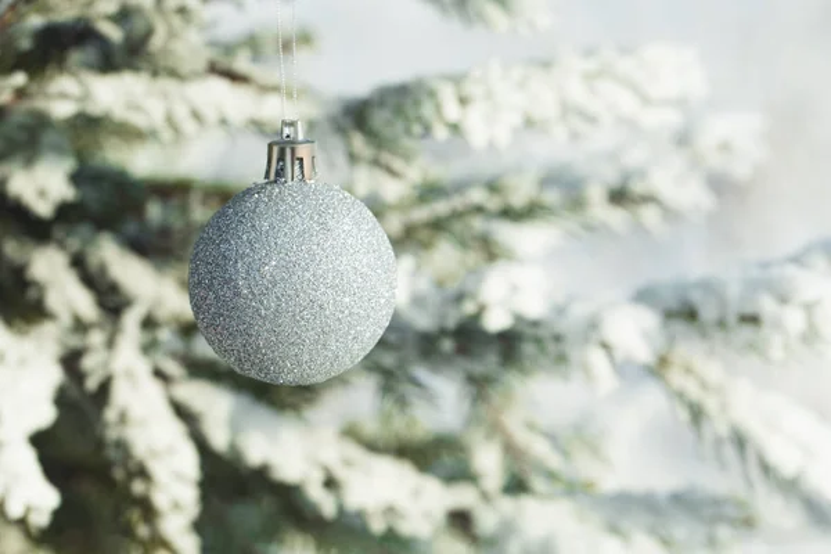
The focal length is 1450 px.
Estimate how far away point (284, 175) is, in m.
0.425
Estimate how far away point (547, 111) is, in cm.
54.7
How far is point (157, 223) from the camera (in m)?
0.609
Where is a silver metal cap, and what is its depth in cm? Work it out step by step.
Position in the image: (291, 155)
Endpoints: (290, 180), (292, 119)
Size in pixels = sqrt((292 - 290)**2 + (180 - 119)**2) = 61 px
Real size ~ 1.8 cm
Depth = focal length * real size / size in pixels = 1450 * 1.8 / 61 = 42.8 cm
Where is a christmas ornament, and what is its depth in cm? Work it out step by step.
Position in the image: (291, 273)
Endpoints: (291, 384), (294, 121)
Size in pixels = sqrt((294 - 291)**2 + (384 - 121)**2) = 263 px
Real size ~ 7.4 cm
Depth = focal length * real size / size in pixels = 1450 * 7.4 / 263 = 40.8 cm
